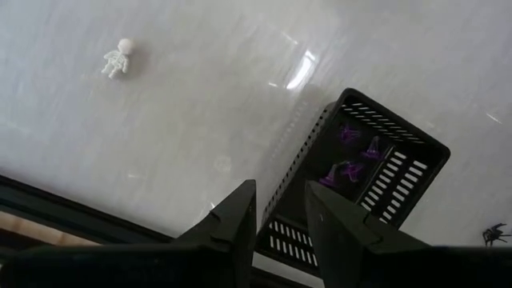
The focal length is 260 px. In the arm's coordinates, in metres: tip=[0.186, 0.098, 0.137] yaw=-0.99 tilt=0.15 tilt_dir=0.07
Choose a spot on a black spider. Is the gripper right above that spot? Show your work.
Black spider: at (493, 234)
Spot straight below the gripper: (258, 133)
Error right in the image ≈ 0.284 m
Error up in the image ≈ -0.129 m
Image right, in the arm's axes = (cos(yaw), sin(yaw)) = (cos(-0.99), sin(-0.99)) = (0.549, -0.836)
Image up, in the arm's axes = (-sin(yaw), cos(yaw)) = (0.836, 0.549)
Move = error right * image right + error up * image up = 0.284 * (0.549, -0.836) + (-0.129) * (0.836, 0.549) = (0.048, -0.308) m
Goal = tip + move = (0.186, 0.098) + (0.048, -0.308) = (0.234, -0.210) m
Length of the move = sqrt(0.048^2 + (-0.308)^2) = 0.312 m
Lined up (within 0.02 m)? 0.312 >= 0.02, so no
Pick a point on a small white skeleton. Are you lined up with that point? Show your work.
Small white skeleton: at (116, 57)
Spot straight below the gripper: (258, 133)
Error right in the image ≈ -0.120 m
Error up in the image ≈ 0.069 m
Image right, in the arm's axes = (cos(yaw), sin(yaw)) = (cos(-0.99), sin(-0.99)) = (0.549, -0.836)
Image up, in the arm's axes = (-sin(yaw), cos(yaw)) = (0.836, 0.549)
Move = error right * image right + error up * image up = -0.120 * (0.549, -0.836) + 0.069 * (0.836, 0.549) = (-0.008, 0.138) m
Goal = tip + move = (0.186, 0.098) + (-0.008, 0.138) = (0.178, 0.236) m
Length of the move = sqrt((-0.008)^2 + 0.138^2) = 0.138 m
Lined up (within 0.02 m)? 0.138 >= 0.02, so no
